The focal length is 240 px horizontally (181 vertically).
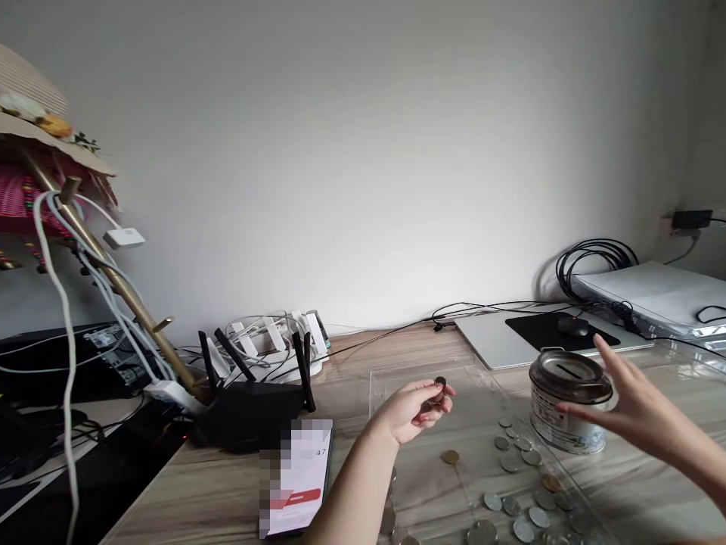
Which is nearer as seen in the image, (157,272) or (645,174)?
(645,174)

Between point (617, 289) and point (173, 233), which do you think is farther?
point (173, 233)

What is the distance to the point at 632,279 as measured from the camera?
62.7 centimetres

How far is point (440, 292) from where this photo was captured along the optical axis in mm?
758

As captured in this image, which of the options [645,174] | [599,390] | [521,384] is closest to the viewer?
[599,390]

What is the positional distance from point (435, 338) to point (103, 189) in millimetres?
967

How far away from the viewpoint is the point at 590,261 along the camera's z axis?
71.4 centimetres

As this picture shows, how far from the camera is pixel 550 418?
310 mm

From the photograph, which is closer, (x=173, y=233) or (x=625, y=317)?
(x=625, y=317)

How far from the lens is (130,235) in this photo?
589 mm

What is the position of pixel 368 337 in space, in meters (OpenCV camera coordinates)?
(0.022, 0.273, 0.760)

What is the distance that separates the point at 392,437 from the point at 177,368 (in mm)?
679

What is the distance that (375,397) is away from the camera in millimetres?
483

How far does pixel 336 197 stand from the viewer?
0.716 m

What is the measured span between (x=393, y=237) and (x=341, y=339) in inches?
18.14

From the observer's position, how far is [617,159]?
0.589m

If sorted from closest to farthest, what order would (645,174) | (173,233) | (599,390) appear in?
(599,390), (645,174), (173,233)

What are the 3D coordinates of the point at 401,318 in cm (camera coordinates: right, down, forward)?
(12.9, 19.8, 76.6)

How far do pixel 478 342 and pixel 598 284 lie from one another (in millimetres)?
454

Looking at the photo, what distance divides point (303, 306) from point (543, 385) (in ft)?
2.351

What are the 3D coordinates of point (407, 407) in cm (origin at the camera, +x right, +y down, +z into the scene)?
(6.0, 23.6, 31.2)

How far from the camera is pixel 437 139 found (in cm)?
58.5

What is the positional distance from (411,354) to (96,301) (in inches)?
37.47
